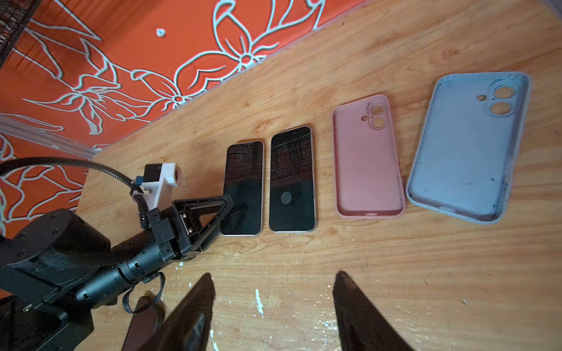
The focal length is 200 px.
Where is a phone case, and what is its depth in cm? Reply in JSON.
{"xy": [459, 182], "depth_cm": 19.8}
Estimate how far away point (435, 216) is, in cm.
20.3
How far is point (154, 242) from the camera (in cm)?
24.5
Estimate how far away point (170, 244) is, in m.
0.238
